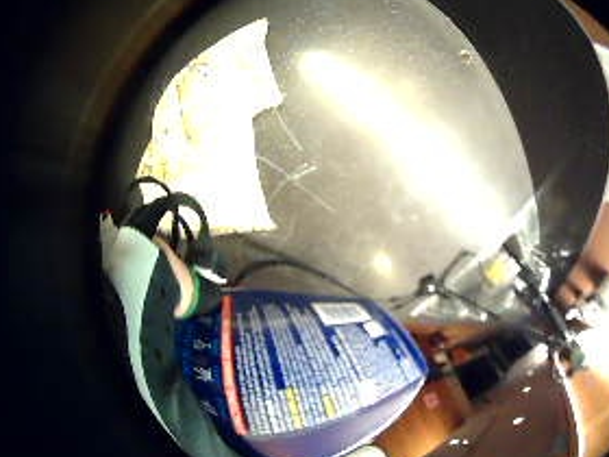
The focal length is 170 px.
In this picture, how far from the camera is the spot at x=218, y=257?
A) 36.0 cm
B) 65.4 cm
Answer: A
Does the spot at x=401, y=166 fall at a range of less than 50 cm from the camera?
A) Yes
B) No
Answer: A
Of the two, the spot at x=468, y=231 and the spot at x=420, y=279, which is closest to the camera?
A) the spot at x=468, y=231
B) the spot at x=420, y=279
Answer: A
how much further is the spot at x=383, y=294 than the spot at x=414, y=149 from the cam
A) 50.6 cm
B) 17.8 cm
C) 30.0 cm
Answer: B
Find the depth of the spot at x=420, y=188.
A) 22.1 cm
B) 41.7 cm
Answer: A
